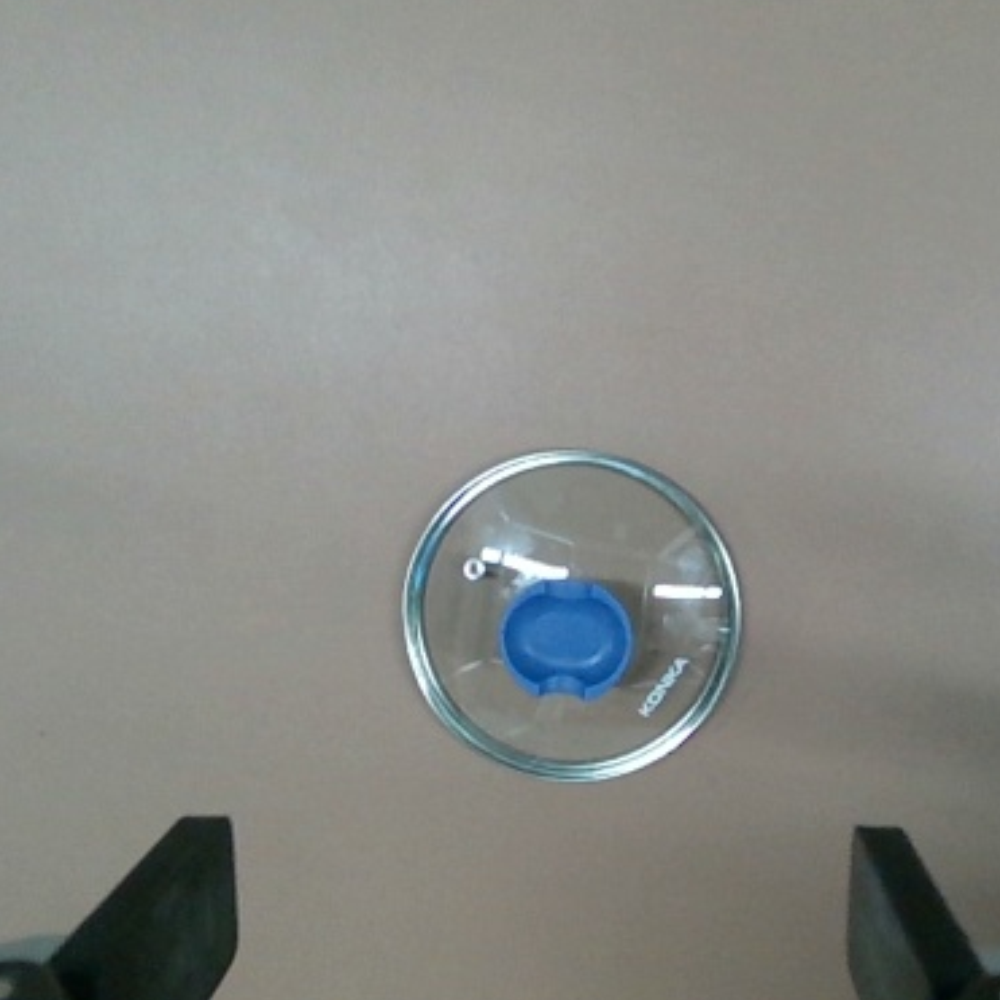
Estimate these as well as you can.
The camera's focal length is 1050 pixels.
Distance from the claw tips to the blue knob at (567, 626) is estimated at 13 inches.
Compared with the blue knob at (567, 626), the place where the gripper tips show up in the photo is lower.
